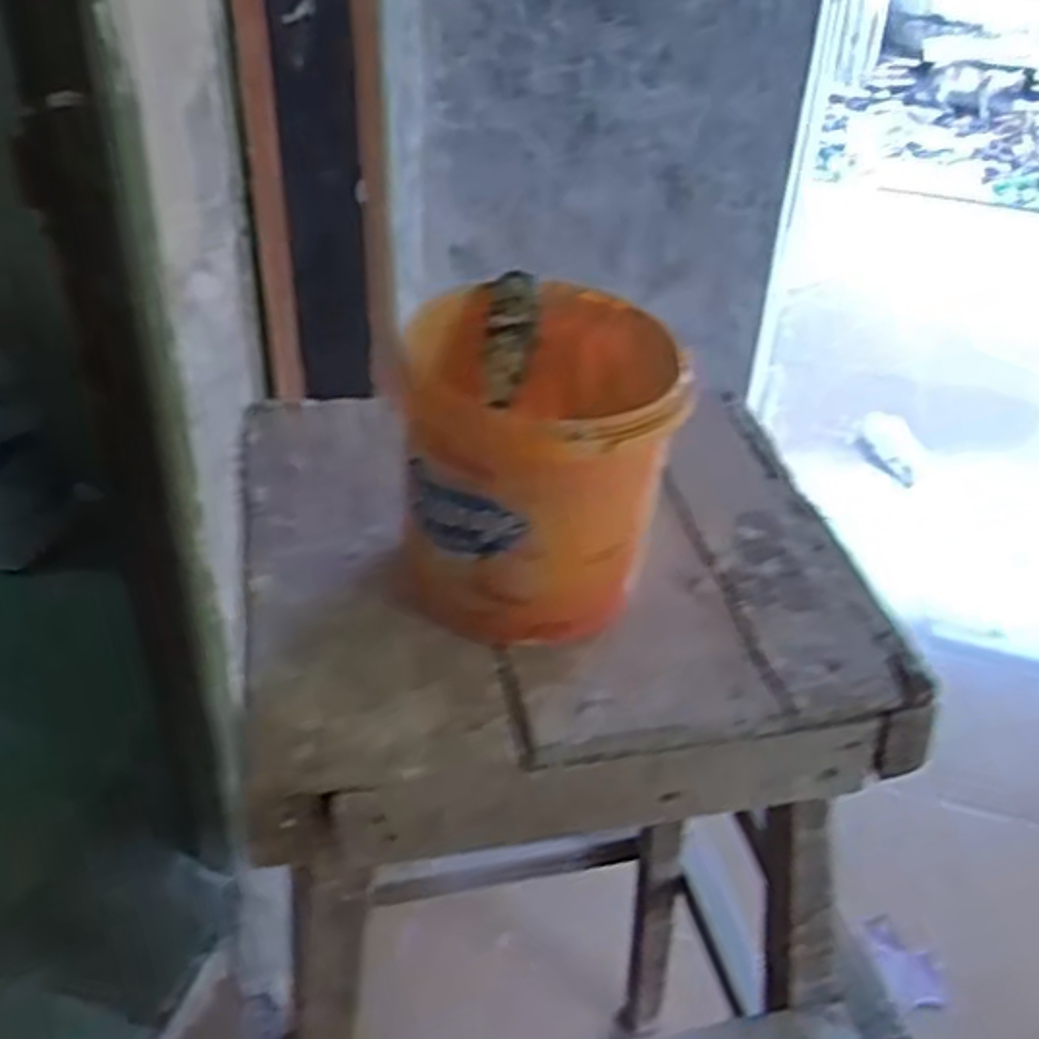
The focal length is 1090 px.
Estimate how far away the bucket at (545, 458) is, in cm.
65.4
